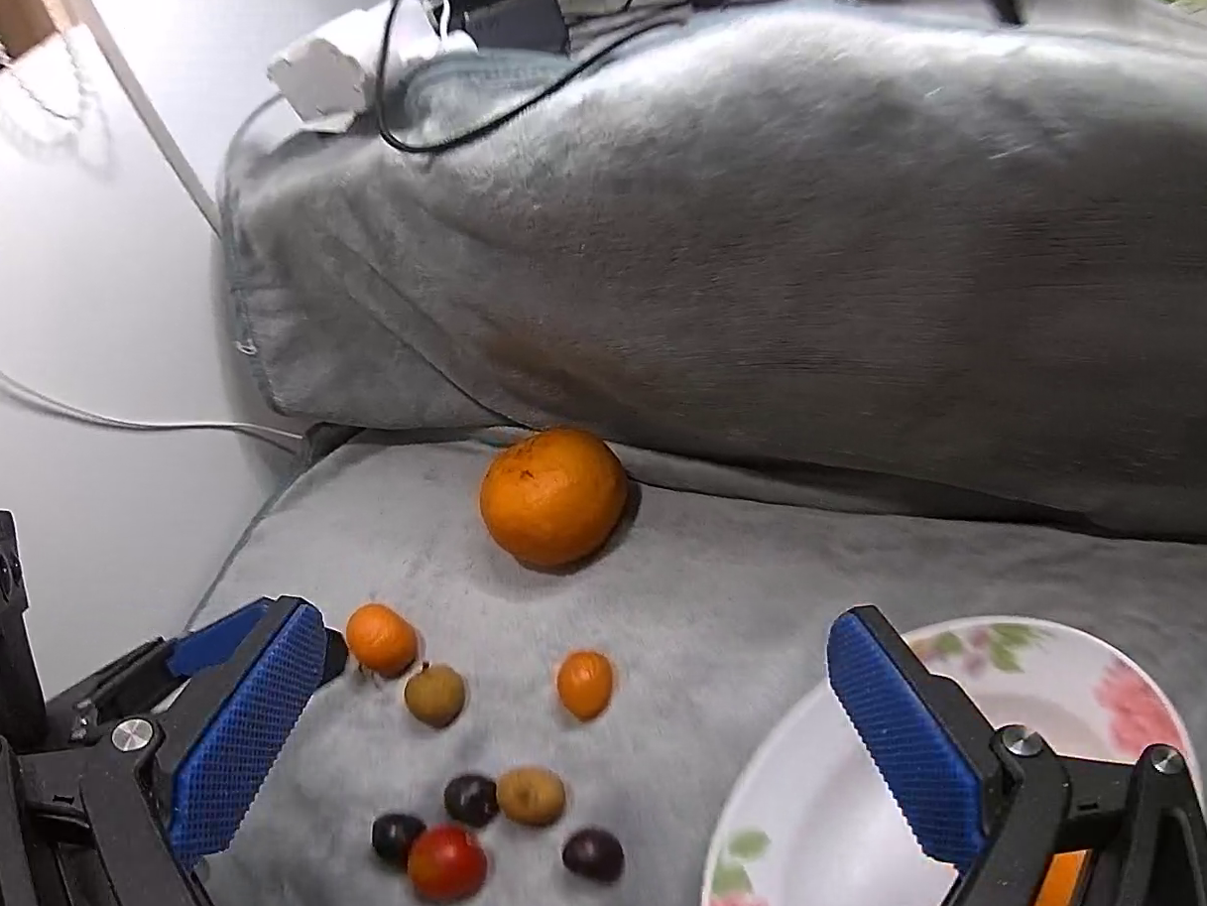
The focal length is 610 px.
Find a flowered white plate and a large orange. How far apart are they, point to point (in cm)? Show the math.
Flowered white plate: pixel (817, 858), depth: about 15.9 cm
Large orange: pixel (554, 495), depth: about 27.5 cm
Difference across the image: about 14.9 cm
Depth difference = 27.5 - 15.9 = 11.6 cm
Distance = sqrt(difference across the image^2 + depth difference^2) = sqrt(14.9^2 + 11.6^2) = 18.9 cm
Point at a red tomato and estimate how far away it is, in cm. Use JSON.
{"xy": [447, 863], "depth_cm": 19.2}
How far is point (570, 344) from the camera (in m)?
0.268
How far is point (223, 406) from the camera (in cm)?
40.6
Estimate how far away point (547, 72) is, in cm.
21.8
